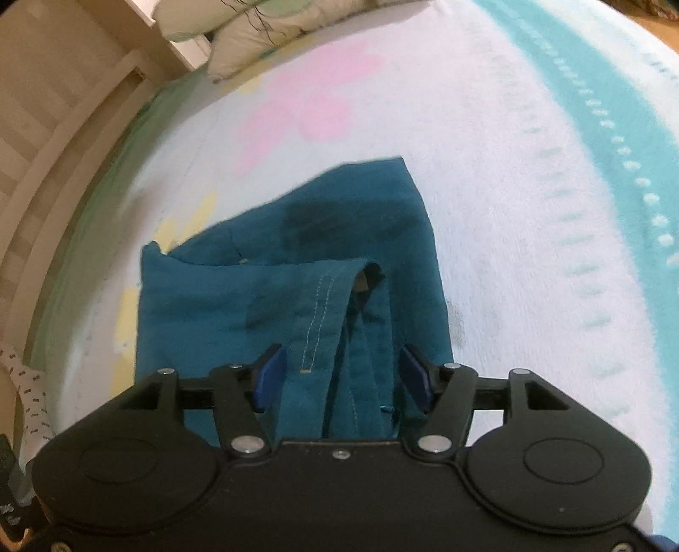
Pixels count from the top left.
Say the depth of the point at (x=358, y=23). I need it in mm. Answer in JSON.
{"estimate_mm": 436}
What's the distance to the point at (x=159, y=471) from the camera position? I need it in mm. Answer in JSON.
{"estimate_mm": 44}
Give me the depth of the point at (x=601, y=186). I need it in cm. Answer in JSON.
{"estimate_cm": 15.8}
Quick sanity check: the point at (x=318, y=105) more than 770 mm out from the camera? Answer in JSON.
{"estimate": false}
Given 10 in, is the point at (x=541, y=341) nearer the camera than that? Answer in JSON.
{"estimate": true}
